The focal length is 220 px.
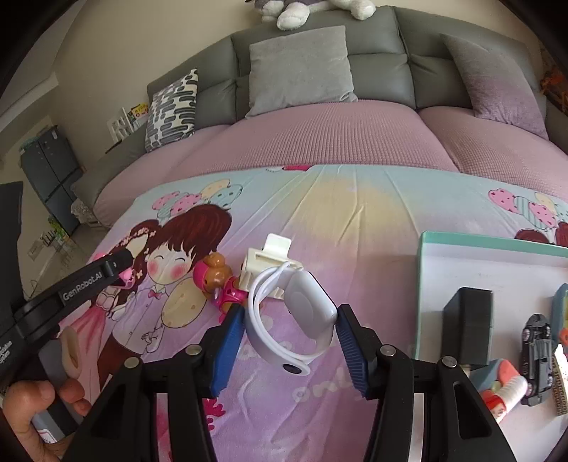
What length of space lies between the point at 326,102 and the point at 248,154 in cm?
37.6

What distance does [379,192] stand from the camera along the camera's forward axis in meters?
0.248

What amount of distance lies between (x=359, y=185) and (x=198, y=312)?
0.245 metres

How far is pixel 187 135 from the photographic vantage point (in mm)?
852

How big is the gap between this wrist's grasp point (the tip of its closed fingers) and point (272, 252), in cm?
7.5

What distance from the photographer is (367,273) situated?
0.185 meters

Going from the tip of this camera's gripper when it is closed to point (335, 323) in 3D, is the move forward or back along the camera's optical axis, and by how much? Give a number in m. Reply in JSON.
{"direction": "back", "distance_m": 0.018}

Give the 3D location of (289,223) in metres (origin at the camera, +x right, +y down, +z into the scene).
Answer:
(0.001, -0.032, 0.250)

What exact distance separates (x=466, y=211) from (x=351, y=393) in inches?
9.06

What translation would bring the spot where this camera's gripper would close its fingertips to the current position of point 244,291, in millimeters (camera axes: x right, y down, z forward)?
(-39, -2, 55)

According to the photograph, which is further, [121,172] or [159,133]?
[121,172]

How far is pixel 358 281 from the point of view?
0.601 feet

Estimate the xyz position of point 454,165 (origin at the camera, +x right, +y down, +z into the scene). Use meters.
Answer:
(0.330, -0.170, 0.315)

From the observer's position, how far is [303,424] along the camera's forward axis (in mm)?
119

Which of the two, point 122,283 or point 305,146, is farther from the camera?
point 305,146

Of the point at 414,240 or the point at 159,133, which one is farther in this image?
the point at 159,133

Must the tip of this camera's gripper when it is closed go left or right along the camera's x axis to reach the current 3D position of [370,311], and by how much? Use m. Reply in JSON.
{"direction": "right", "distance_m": 0.066}

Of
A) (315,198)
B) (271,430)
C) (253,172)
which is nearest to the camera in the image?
(271,430)

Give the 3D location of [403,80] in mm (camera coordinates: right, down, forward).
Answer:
(439, -650, 551)

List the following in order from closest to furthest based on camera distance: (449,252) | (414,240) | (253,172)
(449,252) → (414,240) → (253,172)

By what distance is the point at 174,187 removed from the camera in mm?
427

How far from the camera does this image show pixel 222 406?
5.41 inches

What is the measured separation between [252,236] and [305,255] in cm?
7.3

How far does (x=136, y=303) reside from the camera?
0.234 m

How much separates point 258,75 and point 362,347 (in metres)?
0.887

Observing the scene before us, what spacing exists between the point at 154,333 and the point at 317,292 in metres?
0.196

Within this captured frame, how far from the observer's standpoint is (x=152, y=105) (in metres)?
0.826
